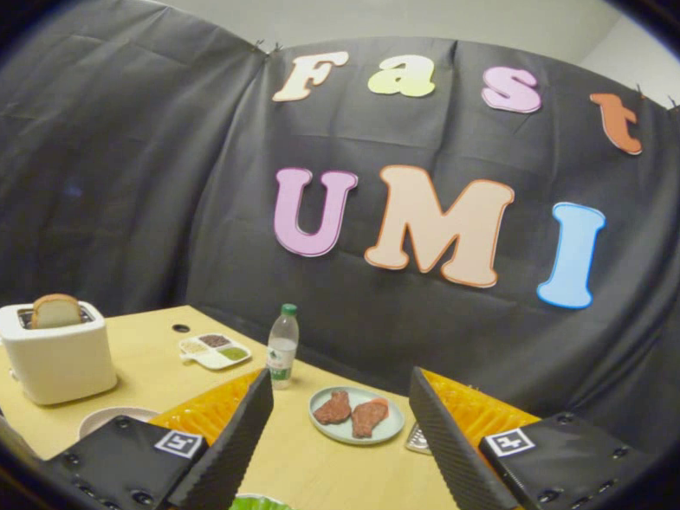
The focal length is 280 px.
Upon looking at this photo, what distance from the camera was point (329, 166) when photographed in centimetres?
81.3

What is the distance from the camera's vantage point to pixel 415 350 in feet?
2.285

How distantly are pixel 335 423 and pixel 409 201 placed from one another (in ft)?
2.028

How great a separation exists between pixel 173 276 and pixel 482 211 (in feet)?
3.598

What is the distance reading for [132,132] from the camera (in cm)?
72.9

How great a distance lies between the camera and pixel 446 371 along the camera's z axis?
65.7 cm

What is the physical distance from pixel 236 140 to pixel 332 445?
1.183 metres

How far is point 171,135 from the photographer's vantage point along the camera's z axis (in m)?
0.867

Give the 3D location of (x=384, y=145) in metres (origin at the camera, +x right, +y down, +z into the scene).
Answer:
(0.121, -0.353, 0.738)

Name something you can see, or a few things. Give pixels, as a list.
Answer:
- toaster [55,357]
- counter [344,477]
- bread slice [55,310]

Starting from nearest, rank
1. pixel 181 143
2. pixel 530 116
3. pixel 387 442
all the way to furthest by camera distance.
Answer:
1. pixel 387 442
2. pixel 530 116
3. pixel 181 143

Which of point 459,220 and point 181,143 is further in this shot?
point 181,143

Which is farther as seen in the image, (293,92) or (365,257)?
(293,92)

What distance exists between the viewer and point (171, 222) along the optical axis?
94.4 cm

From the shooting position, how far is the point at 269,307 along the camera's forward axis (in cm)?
90.4

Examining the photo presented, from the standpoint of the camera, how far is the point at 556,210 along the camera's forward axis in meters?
0.548

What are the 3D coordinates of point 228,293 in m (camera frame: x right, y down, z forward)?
(-0.415, 0.162, 0.988)

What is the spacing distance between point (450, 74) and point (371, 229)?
611 millimetres
